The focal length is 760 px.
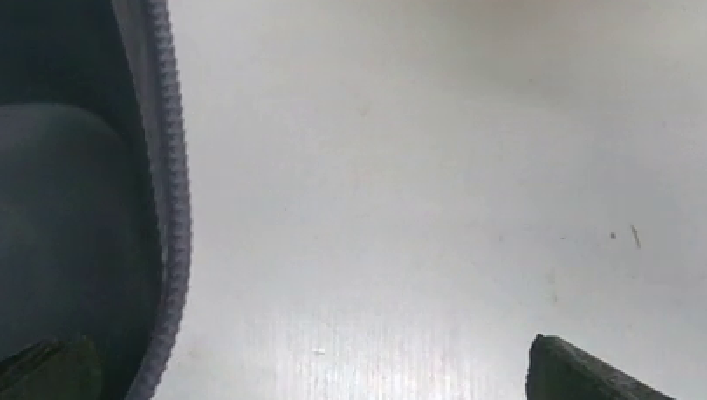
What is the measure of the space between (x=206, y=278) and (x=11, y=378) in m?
0.346

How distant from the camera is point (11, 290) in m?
0.436

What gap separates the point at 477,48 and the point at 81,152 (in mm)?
267

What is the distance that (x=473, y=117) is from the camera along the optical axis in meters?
0.513

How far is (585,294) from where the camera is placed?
0.499 meters

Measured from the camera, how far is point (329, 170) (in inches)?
19.13

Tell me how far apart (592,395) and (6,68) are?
39.1cm

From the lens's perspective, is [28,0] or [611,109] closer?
[28,0]

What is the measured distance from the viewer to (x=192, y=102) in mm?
480

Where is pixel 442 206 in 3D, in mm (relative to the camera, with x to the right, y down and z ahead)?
(56, 6, 495)

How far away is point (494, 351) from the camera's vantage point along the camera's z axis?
1.569ft

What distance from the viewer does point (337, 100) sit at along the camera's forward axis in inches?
19.62

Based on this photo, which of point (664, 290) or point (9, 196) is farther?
point (664, 290)

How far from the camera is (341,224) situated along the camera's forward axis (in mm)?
479

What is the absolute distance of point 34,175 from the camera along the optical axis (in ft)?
1.490

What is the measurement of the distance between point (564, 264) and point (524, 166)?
6.9cm

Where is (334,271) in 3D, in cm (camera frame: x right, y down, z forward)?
(-1.3, 4.6, 47.1)

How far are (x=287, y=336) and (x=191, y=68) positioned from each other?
0.179 m

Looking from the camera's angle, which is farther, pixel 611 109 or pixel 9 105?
pixel 611 109

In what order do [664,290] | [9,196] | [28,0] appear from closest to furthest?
[28,0] → [9,196] → [664,290]

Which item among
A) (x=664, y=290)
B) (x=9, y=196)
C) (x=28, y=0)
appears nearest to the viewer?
(x=28, y=0)

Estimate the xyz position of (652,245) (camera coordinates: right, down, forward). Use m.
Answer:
(0.197, 0.032, 0.515)

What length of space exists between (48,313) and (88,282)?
0.029 metres
